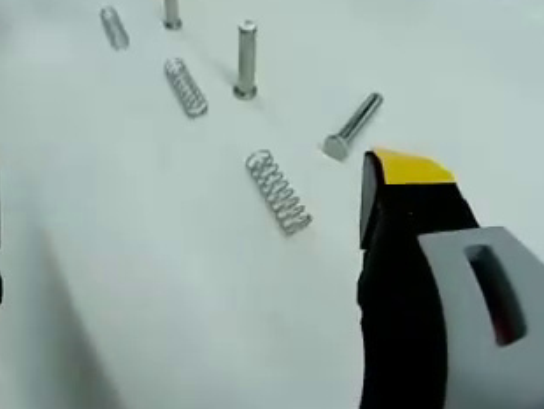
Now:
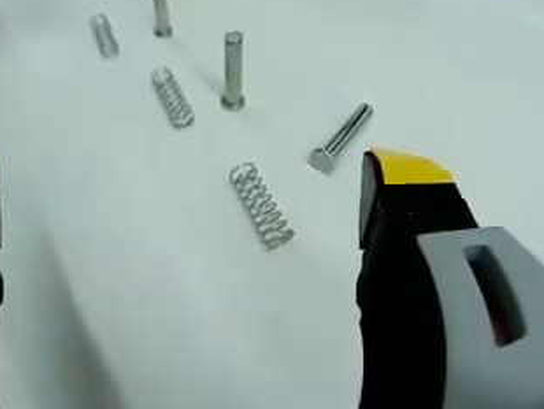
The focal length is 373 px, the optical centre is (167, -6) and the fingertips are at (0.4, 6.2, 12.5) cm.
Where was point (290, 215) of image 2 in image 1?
[306, 201]
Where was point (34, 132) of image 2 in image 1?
[40, 124]
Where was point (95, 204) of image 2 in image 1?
[107, 194]
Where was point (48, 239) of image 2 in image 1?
[45, 237]
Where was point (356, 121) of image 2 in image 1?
[367, 109]
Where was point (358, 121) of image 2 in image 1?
[369, 109]
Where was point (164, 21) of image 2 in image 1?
[173, 14]
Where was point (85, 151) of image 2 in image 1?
[96, 142]
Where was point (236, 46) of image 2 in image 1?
[249, 35]
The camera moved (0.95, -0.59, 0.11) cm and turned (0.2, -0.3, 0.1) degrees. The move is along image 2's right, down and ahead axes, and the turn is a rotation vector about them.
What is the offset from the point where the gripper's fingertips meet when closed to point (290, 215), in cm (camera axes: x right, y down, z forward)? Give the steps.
Same point in image 1: (306, 201)
Lens distortion: too large to triangulate
Depth by eye ≈ 16.5 cm
Right of the camera ≈ 6.5 cm
Down from the camera ≈ 11.7 cm
From the fingertips = (right, down, depth) − fingertips = (6.5, 11.7, 16.5) − (0.4, 6.2, 12.5) = (6.1, 5.5, 4.0) cm
Would closing now pinch that exact spot? no
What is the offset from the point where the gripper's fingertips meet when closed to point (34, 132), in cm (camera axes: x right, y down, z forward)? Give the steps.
Same point in image 1: (40, 124)
Lens distortion: too large to triangulate
Depth by eye ≈ 23.6 cm
Right of the camera ≈ -9.3 cm
Down from the camera ≈ 9.6 cm
From the fingertips = (right, down, depth) − fingertips = (-9.3, 9.6, 23.6) − (0.4, 6.2, 12.5) = (-9.7, 3.4, 11.1) cm
Would closing now pinch that exact spot? no
